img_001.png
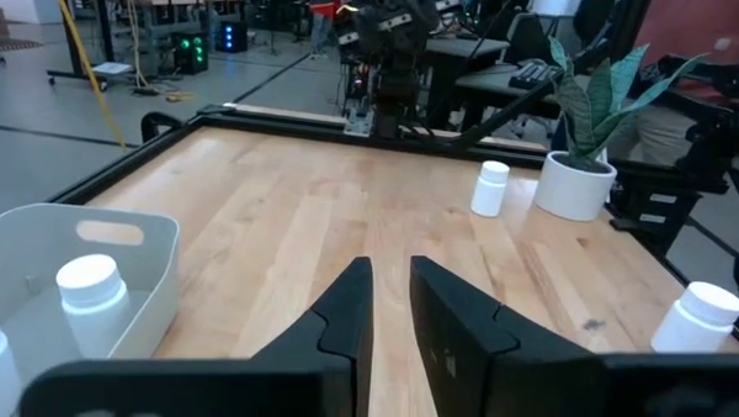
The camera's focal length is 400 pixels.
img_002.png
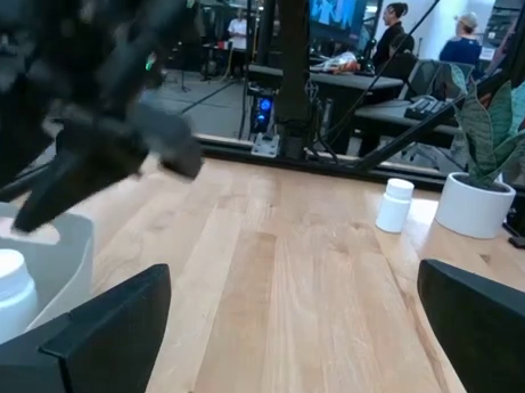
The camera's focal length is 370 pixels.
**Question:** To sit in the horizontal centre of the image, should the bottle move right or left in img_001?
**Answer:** Left

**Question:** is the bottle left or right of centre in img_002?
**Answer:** Left

